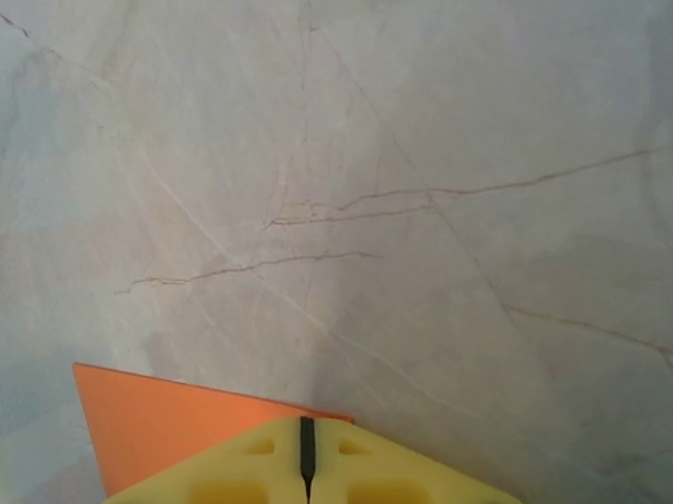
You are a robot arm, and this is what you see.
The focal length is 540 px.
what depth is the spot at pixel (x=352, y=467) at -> 7.3cm
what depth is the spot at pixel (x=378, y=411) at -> 8.7cm
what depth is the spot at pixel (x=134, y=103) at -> 10.4cm
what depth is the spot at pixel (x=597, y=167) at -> 6.1cm
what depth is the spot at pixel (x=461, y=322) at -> 7.5cm
